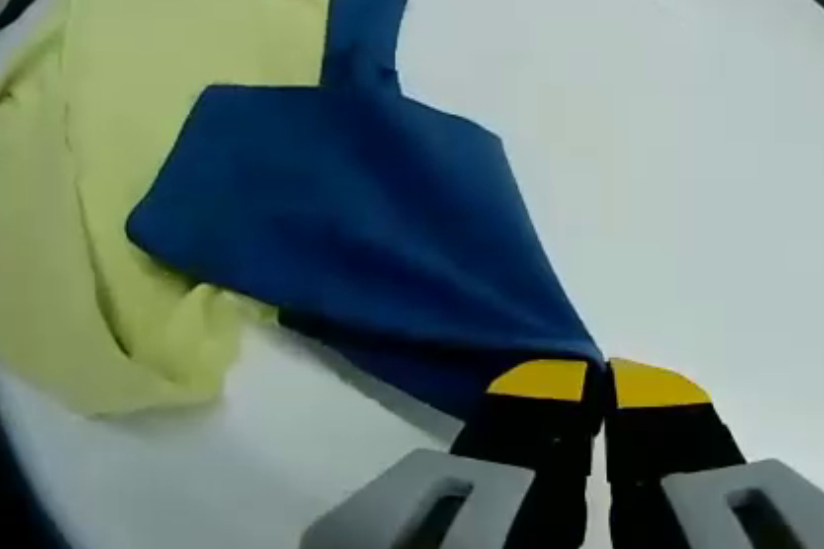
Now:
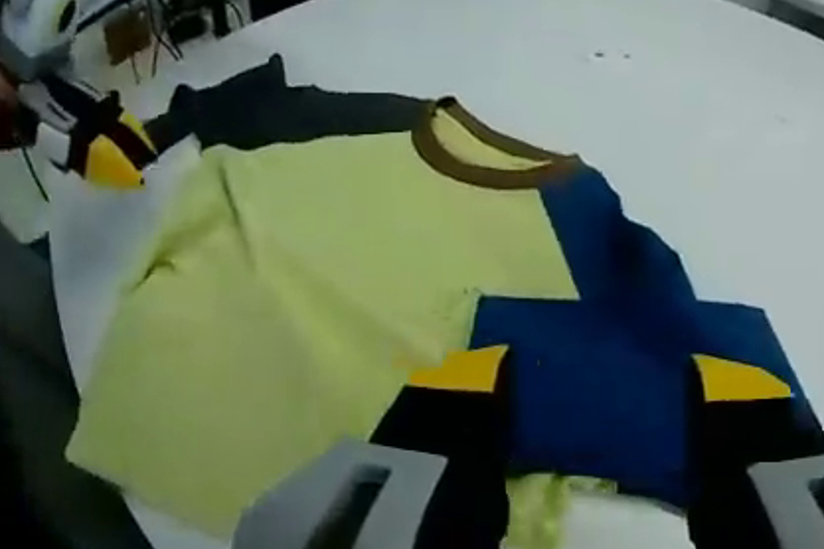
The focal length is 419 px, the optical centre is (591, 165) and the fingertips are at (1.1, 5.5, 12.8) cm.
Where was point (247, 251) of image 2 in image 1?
[61, 67]
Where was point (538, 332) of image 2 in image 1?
[246, 119]
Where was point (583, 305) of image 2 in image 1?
[313, 93]
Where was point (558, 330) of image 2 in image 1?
[276, 122]
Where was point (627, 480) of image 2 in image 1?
[292, 309]
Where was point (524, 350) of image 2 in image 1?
[215, 134]
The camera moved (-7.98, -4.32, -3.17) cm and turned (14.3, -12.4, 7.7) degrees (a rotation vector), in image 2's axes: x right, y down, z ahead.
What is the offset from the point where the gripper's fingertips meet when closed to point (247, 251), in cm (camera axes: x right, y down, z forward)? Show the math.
In image 1: (61, 67)
Lens distortion: too large to triangulate
Depth ≈ 18.4 cm
Right of the camera ≈ -20.6 cm
Down from the camera ≈ 5.2 cm
From the fingertips = (right, down, depth) − fingertips = (-20.6, 5.2, 18.4) − (1.1, 5.5, 12.8) = (-21.7, -0.3, 5.6) cm
Between the fingers? no
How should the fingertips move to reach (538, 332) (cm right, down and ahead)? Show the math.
In image 1: (246, 119)
Lens distortion: too large to triangulate
Depth ≈ 18.8 cm
Right of the camera ≈ -2.5 cm
Down from the camera ≈ 8.0 cm
From the fingertips = (right, down, depth) − fingertips = (-2.5, 8.0, 18.8) − (1.1, 5.5, 12.8) = (-3.6, 2.5, 6.0) cm
Between the fingers? no
